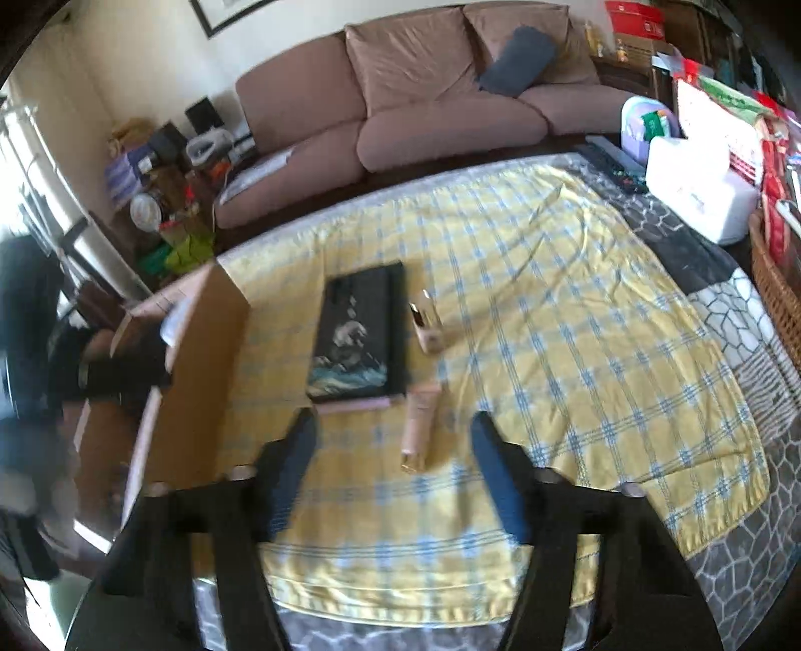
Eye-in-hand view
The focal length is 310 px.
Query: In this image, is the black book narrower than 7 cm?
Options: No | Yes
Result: No
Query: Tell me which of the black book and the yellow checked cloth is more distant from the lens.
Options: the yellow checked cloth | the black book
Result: the black book
